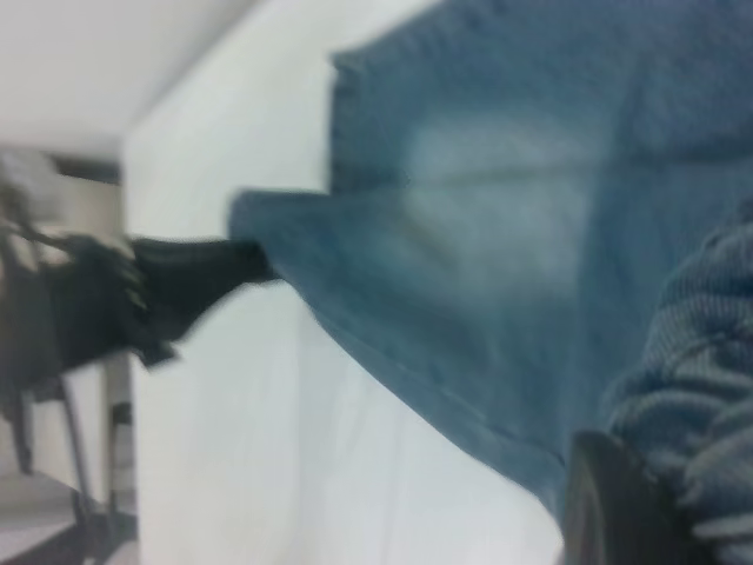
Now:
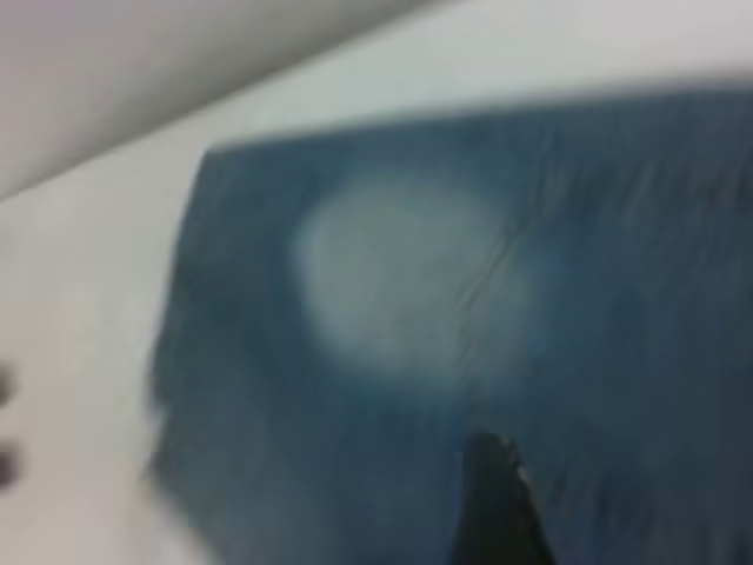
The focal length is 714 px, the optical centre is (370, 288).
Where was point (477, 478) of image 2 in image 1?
on the gripper
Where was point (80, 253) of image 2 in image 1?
[228, 140]
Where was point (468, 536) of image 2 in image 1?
on the gripper
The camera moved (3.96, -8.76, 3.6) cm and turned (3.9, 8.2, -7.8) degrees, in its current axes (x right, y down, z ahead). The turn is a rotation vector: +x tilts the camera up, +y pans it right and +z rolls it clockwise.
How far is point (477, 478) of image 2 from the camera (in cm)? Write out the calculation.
Same point in image 1: it moves with the camera, so can't triangulate
Depth: about 10.9 cm
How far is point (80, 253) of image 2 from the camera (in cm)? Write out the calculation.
Same point in image 1: (228, 140)
Lens distortion: small
Corrected for the turn = (228, 140) rotated by (-3.9, -8.2, 7.8) degrees = (140, 160)
Shift in y = 160 - 253 = -93 px
Pixels from centre = 160 - 288 = -128 px
Depth = (focal length * move down - pixels from centre * move ahead) / shift = (714 * (-8.76) - (-128) * 3.6) / (-93) = (-6254.64 - (-460.8)) / (-93) = -5793.84 / (-93) = 62.3 cm
